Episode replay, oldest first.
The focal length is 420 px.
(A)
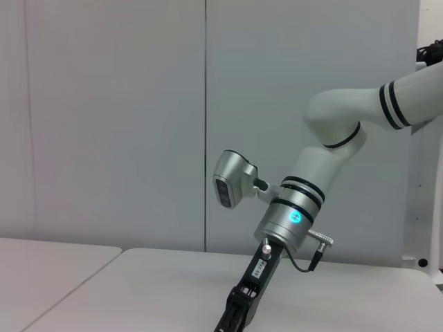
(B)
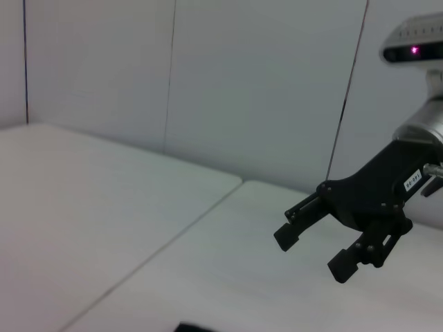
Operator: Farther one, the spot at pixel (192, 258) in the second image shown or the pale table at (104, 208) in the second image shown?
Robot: The pale table at (104, 208) in the second image shown
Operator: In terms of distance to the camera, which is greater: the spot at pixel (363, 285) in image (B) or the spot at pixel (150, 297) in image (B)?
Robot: The spot at pixel (363, 285) in image (B)
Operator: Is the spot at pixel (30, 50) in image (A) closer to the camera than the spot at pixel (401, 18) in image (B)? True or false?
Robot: False
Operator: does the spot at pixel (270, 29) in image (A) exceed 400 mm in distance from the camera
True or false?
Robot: True
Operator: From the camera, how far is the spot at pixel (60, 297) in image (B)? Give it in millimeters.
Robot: 467 mm
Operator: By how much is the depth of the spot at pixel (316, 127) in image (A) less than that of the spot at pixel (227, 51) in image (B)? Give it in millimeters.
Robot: 285 mm
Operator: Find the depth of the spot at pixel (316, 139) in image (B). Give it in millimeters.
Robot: 828 mm
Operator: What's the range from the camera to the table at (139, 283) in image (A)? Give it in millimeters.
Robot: 692 mm
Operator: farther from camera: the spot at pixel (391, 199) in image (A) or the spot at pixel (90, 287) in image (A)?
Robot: The spot at pixel (391, 199) in image (A)
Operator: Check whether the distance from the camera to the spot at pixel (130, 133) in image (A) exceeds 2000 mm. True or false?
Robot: False
